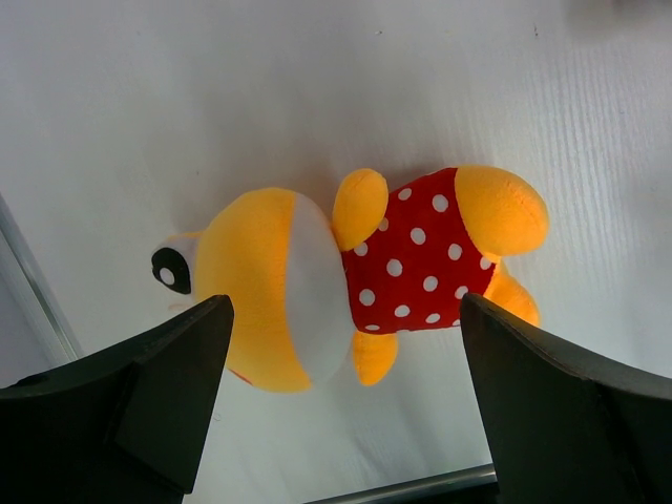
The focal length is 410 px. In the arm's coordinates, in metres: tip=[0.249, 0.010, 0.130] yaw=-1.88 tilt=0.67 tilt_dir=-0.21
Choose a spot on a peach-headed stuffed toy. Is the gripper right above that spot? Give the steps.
Peach-headed stuffed toy: pixel (326, 291)
Where the gripper would land: (353, 271)
Gap right in the picture ≈ -0.012 m
Gap up in the picture ≈ -0.007 m
Picture right, in the arm's axes = (cos(yaw), sin(yaw)) = (cos(-1.88), sin(-1.88)) = (-0.304, -0.953)
Picture up, in the arm's axes = (-sin(yaw), cos(yaw)) = (0.953, -0.304)
Move = gap right × picture right + gap up × picture up = -0.012 × (-0.304, -0.953) + (-0.007) × (0.953, -0.304) = (-0.003, 0.014) m
Target = tip + move = (0.249, 0.010) + (-0.003, 0.014) = (0.246, 0.024) m
Length of the move = √((-0.003)² + 0.014²) = 0.014 m
Lined up (within 0.02 m)? 0.014 < 0.02, so yes
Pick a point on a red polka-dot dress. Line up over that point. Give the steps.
Red polka-dot dress: pixel (410, 275)
Where the gripper would land: (353, 271)
Gap right in the picture ≈ 0.027 m
Gap up in the picture ≈ -0.002 m
Picture right, in the arm's axes = (cos(yaw), sin(yaw)) = (cos(-1.88), sin(-1.88)) = (-0.304, -0.953)
Picture up, in the arm's axes = (-sin(yaw), cos(yaw)) = (0.953, -0.304)
Move = gap right × picture right + gap up × picture up = 0.027 × (-0.304, -0.953) + (-0.002) × (0.953, -0.304) = (-0.010, -0.025) m
Target = tip + move = (0.249, 0.010) + (-0.010, -0.025) = (0.239, -0.015) m
Length of the move = √((-0.010)² + (-0.025)²) = 0.027 m
Already lined up (within 0.02 m)? 0.027 ≥ 0.02, so no
